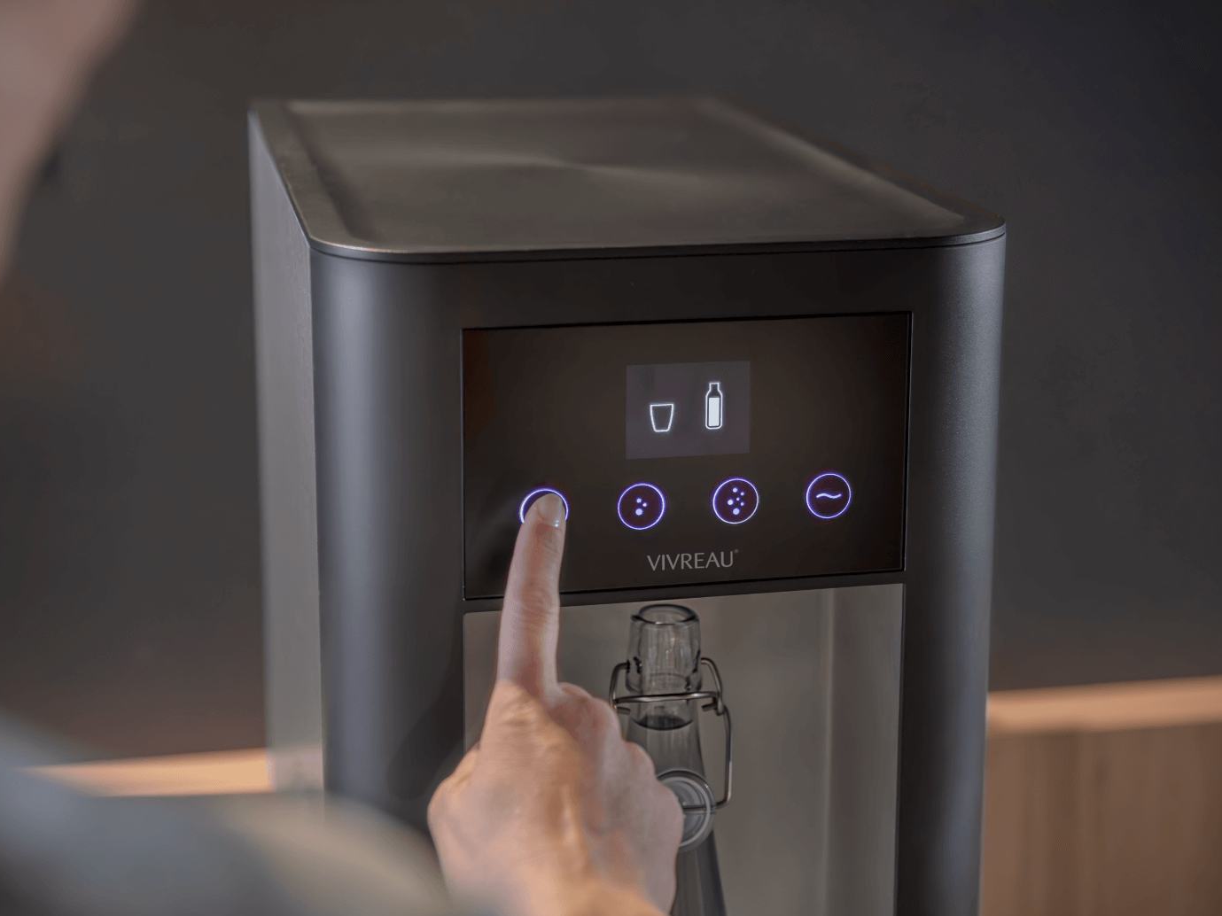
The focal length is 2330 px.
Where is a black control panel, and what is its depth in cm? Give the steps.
Pixel: (689, 448)
Edge pixels: (466, 454), (903, 442)
Size in the image = sqrt((903 - 466)^2 + (454 - 442)^2) = 437 px
Actual size ≈ 17.5 cm
Distance = focal length * actual size / size in the image = 2330 * 17.5 / 437 = 93.3 cm
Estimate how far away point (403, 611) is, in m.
0.915
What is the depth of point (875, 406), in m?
0.945
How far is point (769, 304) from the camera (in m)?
0.920
